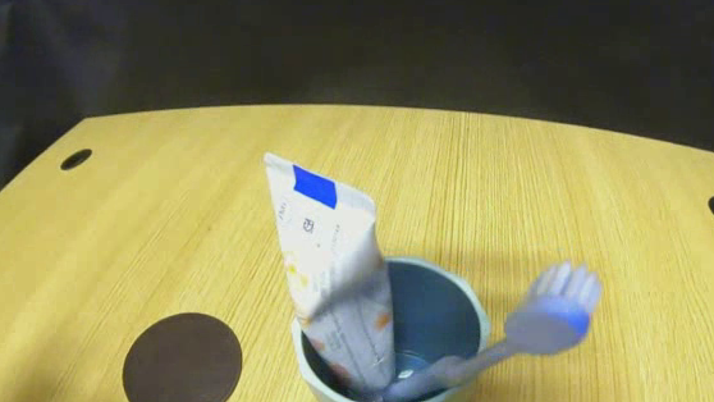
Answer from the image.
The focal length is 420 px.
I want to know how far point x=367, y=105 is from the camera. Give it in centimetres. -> 52.3
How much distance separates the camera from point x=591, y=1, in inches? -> 12.5
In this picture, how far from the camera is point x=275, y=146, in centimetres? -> 46.4
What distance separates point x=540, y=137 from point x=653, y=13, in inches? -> 8.7
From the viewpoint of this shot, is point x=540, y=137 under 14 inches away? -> no
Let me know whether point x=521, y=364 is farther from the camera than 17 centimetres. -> yes
